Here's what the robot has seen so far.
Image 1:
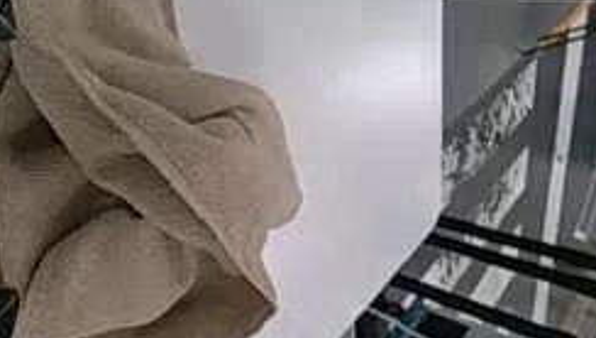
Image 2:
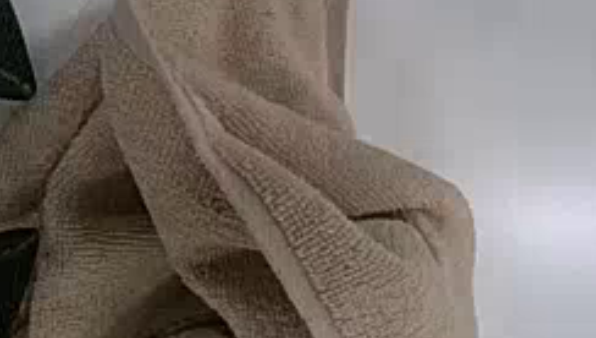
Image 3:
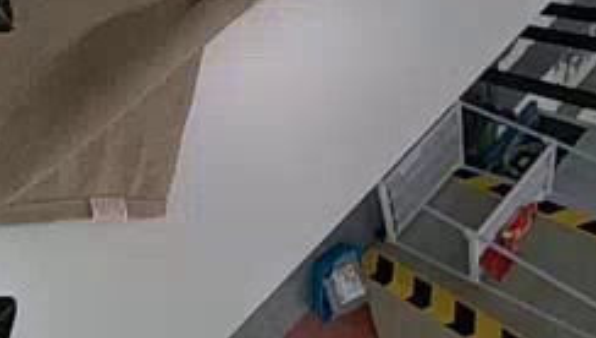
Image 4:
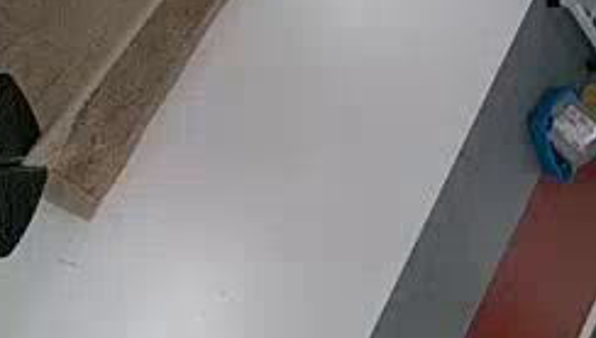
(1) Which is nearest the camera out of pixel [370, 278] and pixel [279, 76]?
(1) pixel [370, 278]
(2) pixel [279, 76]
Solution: 2
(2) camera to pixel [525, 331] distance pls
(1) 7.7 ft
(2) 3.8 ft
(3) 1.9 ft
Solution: 1
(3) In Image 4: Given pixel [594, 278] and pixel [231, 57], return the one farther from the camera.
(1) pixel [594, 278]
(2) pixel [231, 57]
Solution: 1
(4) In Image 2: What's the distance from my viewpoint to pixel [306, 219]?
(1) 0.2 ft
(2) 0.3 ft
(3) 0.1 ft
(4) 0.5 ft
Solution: 4
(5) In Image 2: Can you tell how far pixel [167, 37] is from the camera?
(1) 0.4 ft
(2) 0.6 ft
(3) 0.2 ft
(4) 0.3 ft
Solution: 2
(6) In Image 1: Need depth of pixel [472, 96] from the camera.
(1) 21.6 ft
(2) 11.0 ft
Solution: 2
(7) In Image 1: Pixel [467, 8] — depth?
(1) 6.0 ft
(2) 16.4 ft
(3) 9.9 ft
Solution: 3
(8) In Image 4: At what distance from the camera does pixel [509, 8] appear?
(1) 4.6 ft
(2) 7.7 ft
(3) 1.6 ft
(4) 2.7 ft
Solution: 3
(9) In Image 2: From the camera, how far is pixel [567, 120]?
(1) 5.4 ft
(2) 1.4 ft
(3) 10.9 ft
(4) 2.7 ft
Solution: 2
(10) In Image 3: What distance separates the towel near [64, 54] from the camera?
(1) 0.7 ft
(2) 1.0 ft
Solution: 2
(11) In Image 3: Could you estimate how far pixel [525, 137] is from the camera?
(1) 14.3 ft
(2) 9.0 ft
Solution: 2
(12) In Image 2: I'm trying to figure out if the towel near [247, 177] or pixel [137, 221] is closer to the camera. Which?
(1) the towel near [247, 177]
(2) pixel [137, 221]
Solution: 1
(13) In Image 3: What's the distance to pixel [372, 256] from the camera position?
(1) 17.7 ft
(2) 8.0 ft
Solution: 2
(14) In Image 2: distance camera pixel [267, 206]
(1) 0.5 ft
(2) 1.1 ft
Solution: 1
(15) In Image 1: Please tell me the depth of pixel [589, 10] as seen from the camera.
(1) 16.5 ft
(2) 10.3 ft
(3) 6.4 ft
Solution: 1
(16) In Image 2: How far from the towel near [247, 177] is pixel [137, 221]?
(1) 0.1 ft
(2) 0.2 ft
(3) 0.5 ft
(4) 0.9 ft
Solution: 2
